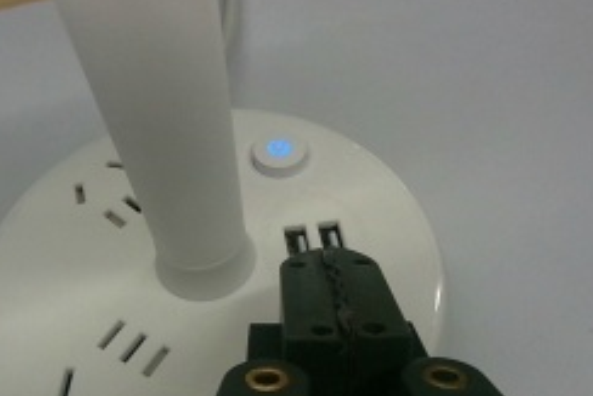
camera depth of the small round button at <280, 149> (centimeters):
15
